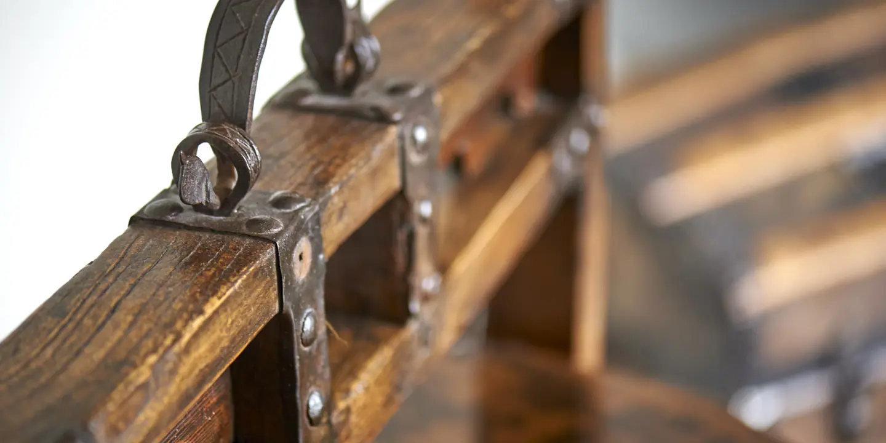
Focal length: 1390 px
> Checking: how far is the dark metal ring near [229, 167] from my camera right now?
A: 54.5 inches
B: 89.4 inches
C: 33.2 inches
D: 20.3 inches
D: 20.3 inches
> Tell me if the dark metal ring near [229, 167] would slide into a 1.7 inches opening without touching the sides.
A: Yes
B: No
A: Yes
